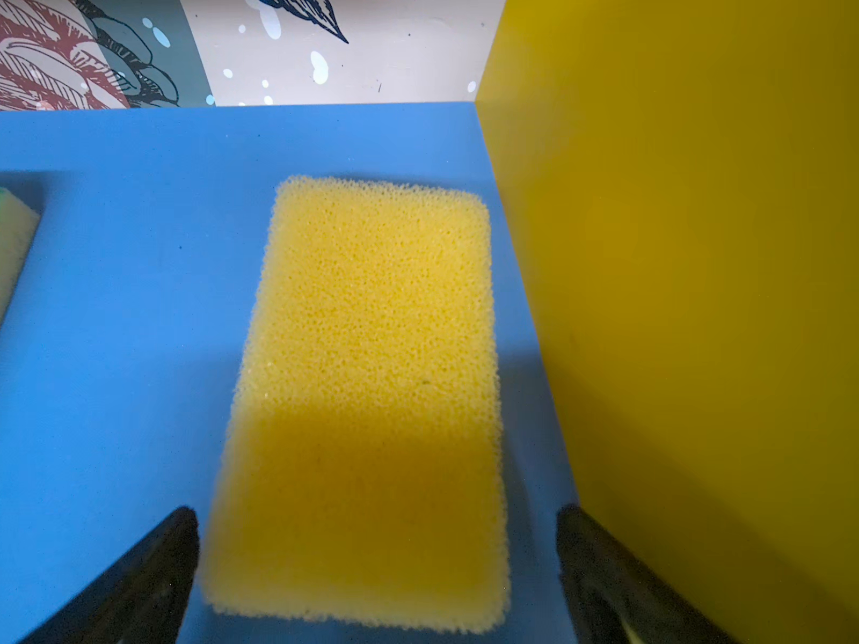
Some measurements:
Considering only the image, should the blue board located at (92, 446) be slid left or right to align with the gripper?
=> Right.
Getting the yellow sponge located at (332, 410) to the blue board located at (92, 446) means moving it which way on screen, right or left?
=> Left.
